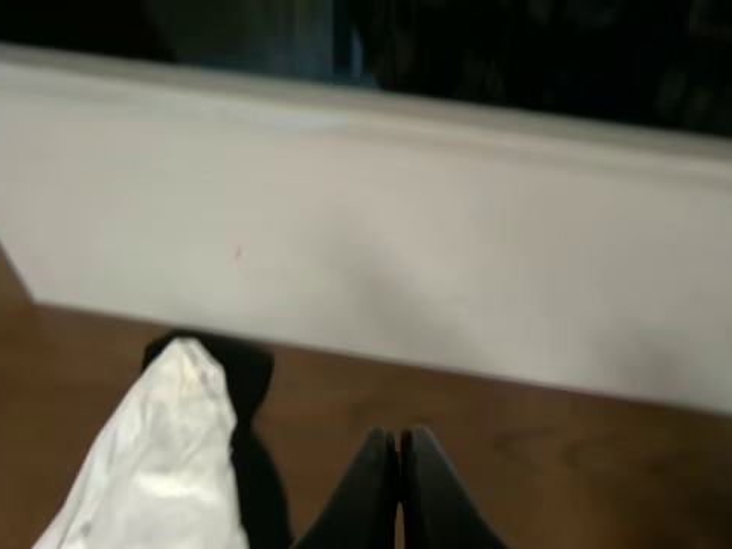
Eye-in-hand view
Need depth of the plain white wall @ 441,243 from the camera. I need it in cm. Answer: The plain white wall @ 441,243 sits about 57.2 cm away.
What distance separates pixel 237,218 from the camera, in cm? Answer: Around 60.8 cm.
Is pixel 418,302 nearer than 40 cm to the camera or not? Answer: no
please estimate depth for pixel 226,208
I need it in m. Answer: Depth: 0.600 m.
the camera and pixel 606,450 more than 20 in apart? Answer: yes
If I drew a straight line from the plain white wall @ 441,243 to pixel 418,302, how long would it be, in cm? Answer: Somewhere around 10.3 cm.
